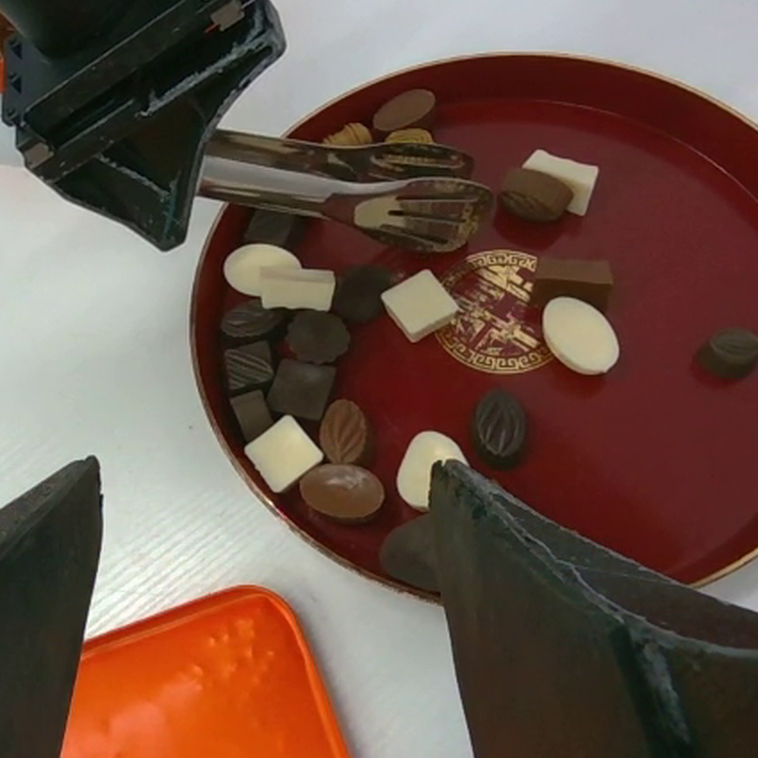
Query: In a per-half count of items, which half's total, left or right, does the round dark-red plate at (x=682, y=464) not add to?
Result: left
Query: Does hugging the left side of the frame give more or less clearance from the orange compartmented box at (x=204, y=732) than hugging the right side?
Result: less
